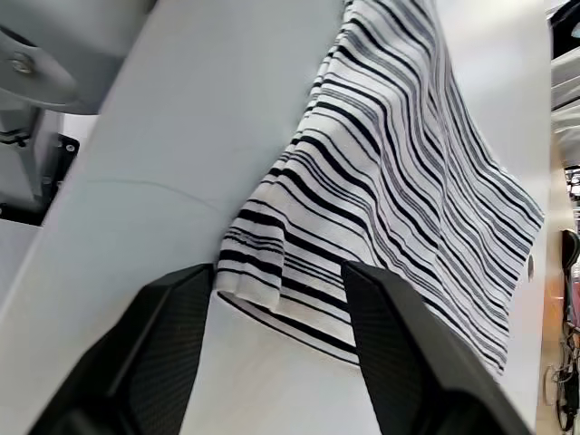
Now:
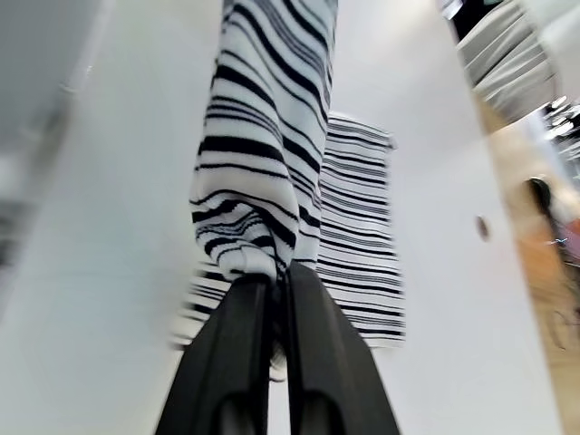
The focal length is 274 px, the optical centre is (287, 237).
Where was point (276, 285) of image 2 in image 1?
on the gripper
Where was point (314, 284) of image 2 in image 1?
on the gripper
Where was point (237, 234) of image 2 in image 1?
moved
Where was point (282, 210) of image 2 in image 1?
moved
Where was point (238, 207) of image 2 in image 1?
moved
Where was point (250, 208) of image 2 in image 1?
moved
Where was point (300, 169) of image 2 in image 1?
moved
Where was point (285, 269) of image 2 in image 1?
on the gripper
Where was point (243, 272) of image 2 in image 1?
on the gripper
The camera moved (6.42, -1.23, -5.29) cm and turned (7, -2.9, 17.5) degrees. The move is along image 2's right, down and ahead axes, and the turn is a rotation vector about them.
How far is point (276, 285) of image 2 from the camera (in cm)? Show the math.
Match in image 1: it moves with the camera, so can't triangulate
Depth by eye ≈ 8.6 cm
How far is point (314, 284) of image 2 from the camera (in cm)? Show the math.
Match in image 1: it moves with the camera, so can't triangulate
Depth by eye ≈ 8.0 cm
